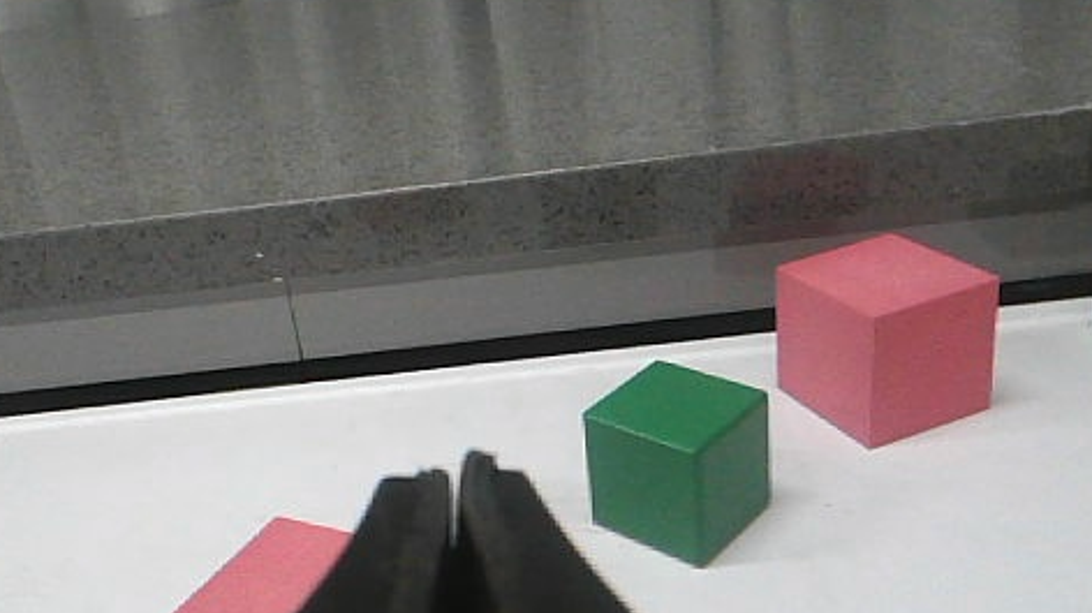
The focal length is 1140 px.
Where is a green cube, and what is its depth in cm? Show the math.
Pixel: (676, 438)
Edge pixels: (585, 436), (770, 488)
Apparent size = sqrt((770 - 585)^2 + (488 - 436)^2) = 192 px
Actual size ≈ 7.1 cm
Distance from the camera = focal length * actual size / apparent size = 1140 * 7.1 / 192 = 42.2 cm
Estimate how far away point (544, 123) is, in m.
0.579
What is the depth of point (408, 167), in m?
0.542
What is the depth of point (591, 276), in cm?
54.4
